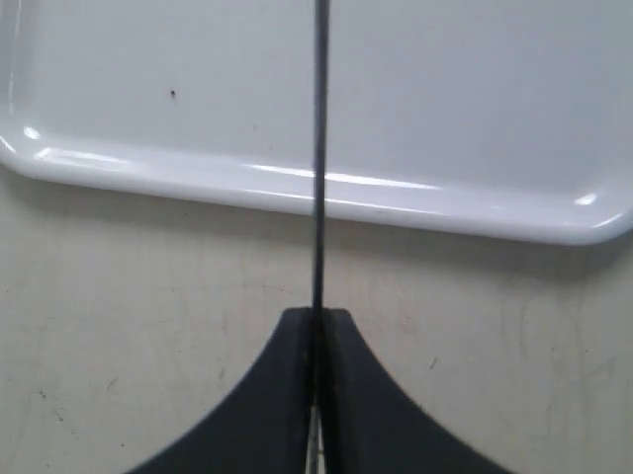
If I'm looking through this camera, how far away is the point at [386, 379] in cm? Around 8.5 centimeters.
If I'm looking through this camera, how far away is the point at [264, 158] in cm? Around 19.1 centimeters.
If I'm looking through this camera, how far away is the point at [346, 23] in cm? Around 18.9 centimeters.
